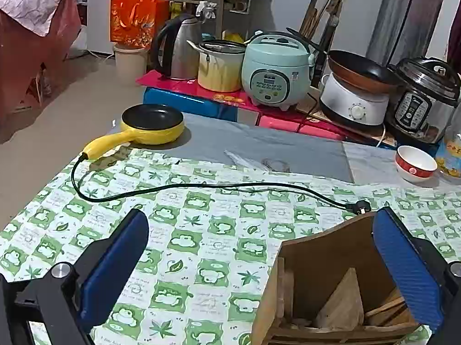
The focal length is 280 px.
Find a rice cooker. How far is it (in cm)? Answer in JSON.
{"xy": [279, 63], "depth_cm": 78.7}
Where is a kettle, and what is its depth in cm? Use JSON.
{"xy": [180, 61], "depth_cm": 92.7}
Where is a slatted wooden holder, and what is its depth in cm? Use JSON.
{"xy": [317, 261], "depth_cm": 22.3}
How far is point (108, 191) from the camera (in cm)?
42.8
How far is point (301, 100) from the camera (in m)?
0.931
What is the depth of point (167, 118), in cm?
63.7
